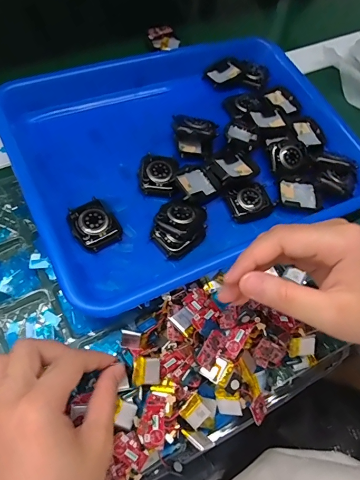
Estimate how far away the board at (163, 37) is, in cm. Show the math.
Edges: (149, 40), (180, 40)
Actual size ≈ 3.8 cm
Size in the image = 180 - 149 = 31 px
Focal length ≈ 370 px
Distance from the camera = focal length × actual size / size in the image = 370 × 3.8 / 31 = 45.4 cm
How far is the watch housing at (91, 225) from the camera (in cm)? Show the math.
Edges: (84, 203), (107, 246)
Actual size ≈ 4.0 cm
Size in the image = √((107 - 84)² + (246 - 203)²) = 49 px
Distance from the camera = focal length × actual size / size in the image = 370 × 4.0 / 49 = 30.2 cm
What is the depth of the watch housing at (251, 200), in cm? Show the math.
Edges: (230, 212), (268, 194)
Actual size ≈ 3.9 cm
Size in the image = √((268 - 230)² + (212 - 194)²) = 42 px
Distance from the camera = focal length × actual size / size in the image = 370 × 3.9 / 42 = 34.4 cm
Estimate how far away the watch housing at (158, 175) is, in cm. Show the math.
Edges: (158, 155), (158, 196)
Actual size ≈ 3.8 cm
Size in the image = 196 - 155 = 41 px
Distance from the camera = focal length × actual size / size in the image = 370 × 3.8 / 41 = 34.3 cm
